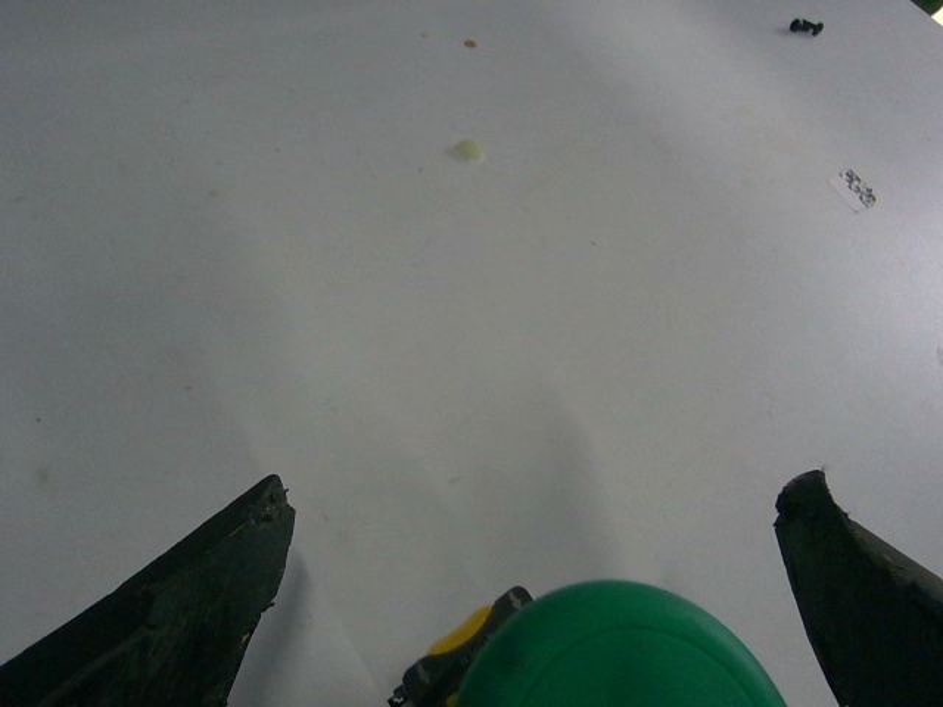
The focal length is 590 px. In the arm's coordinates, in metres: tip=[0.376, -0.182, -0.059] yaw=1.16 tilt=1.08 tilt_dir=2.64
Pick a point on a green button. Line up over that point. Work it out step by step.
Green button: at (619, 648)
Spot straight below the gripper: (492, 556)
Error right in the picture ≈ 0.004 m
Error up in the picture ≈ -0.025 m
Picture right, in the arm's axes = (cos(yaw), sin(yaw)) = (cos(1.16), sin(1.16)) = (0.399, 0.917)
Picture up, in the arm's axes = (-sin(yaw), cos(yaw)) = (-0.917, 0.399)
Move = error right · picture right + error up · picture up = 0.004 · (0.399, 0.917) + (-0.025) · (-0.917, 0.399) = (0.025, -0.006) m
New position = tip + move = (0.376, -0.182) + (0.025, -0.006) = (0.401, -0.188) m
Distance to move = √(0.025² + (-0.006)²) = 0.026 m
Lined up before the move (within 0.02 m)? 0.026 ≥ 0.02, so no
